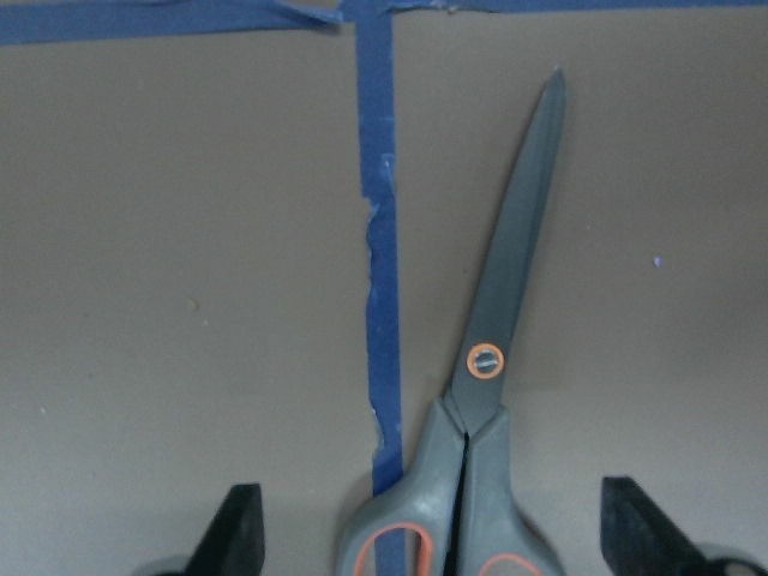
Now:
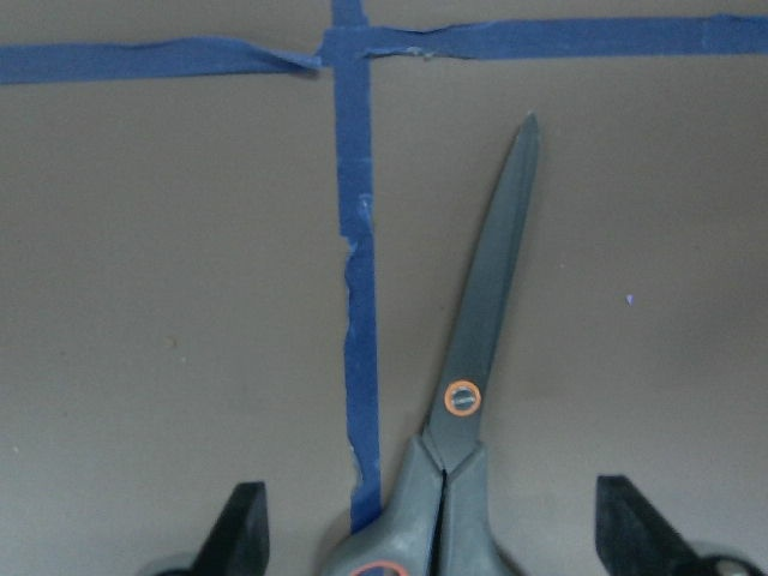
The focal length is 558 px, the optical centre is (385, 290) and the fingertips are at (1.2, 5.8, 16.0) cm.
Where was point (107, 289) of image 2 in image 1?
[129, 251]
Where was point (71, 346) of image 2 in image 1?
[94, 307]
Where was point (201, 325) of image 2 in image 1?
[222, 287]
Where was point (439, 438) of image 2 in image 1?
[461, 401]
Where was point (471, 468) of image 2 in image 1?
[493, 432]
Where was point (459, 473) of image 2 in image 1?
[481, 437]
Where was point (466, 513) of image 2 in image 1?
[488, 476]
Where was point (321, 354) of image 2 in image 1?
[342, 317]
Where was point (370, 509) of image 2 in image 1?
[391, 472]
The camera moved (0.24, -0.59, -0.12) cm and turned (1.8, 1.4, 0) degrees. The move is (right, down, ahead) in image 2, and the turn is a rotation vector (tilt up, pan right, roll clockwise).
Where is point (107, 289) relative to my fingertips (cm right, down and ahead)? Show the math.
Same point in image 1: (129, 251)
Lens distortion: small
With the camera's turn undone = (129, 251) rotated by (-1.8, -1.4, 0) degrees = (113, 268)
Disparity in y = 268 - 289 = -21 px
Pixels from centre = 268 - 290 = -22 px
Depth = (focal length · move down - pixels from centre · move ahead) / disparity = (558 · (-0.59) - (-22) · (-0.12)) / (-21) = (-329.22 - 2.64) / (-21) = -331.86 / (-21) = 15.8 cm
Right of the camera = (x - centre x) · depth / focal length = (107 - 385) · 15.8 / 558 = -7.9 cm
Down from the camera = (y - centre y) · depth / focal length = (289 - 290) · 15.8 / 558 = 0.0 cm
From the fingertips = (right, down, depth) - fingertips = (-7.9, 0.0, 15.8) - (1.2, 5.8, 16.0) = (-9.1, -5.8, -0.2) cm
Between the fingers? no
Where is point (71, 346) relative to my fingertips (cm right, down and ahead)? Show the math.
Same point in image 1: (94, 307)
Lens distortion: small
With the camera's turn undone = (94, 307) rotated by (-1.8, -1.4, 0) degrees = (76, 325)
Disparity in y = 325 - 346 = -21 px
Pixels from centre = 325 - 290 = 35 px
Depth = (focal length · move down - pixels from centre · move ahead) / disparity = (558 · (-0.59) - 35 · (-0.12)) / (-21) = (-329.22 - (-4.2)) / (-21) = -325.02 / (-21) = 15.5 cm
Right of the camera = (x - centre x) · depth / focal length = (71 - 385) · 15.5 / 558 = -8.7 cm
Down from the camera = (y - centre y) · depth / focal length = (346 - 290) · 15.5 / 558 = 1.6 cm
From the fingertips = (right, down, depth) - fingertips = (-8.7, 1.6, 15.5) - (1.2, 5.8, 16.0) = (-9.9, -4.2, -0.5) cm
Between the fingers? no
